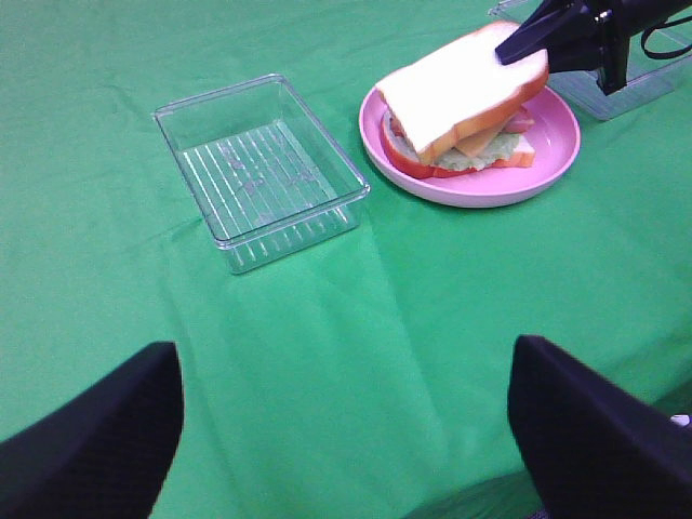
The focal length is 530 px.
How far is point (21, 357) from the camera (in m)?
0.392
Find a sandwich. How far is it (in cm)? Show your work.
Pixel: (457, 118)
Edges: (386, 110), (539, 90)
Size in pixels = sqrt((539 - 386)^2 + (110 - 90)^2) = 154 px
True size: about 13.2 cm
Distance = focal length * true size / size in pixels = 530 * 13.2 / 154 = 45.4 cm
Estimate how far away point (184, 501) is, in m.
0.328
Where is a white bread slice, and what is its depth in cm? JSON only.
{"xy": [457, 92], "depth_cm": 46.7}
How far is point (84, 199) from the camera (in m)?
0.496
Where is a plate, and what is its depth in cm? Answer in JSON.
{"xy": [554, 135], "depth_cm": 53.3}
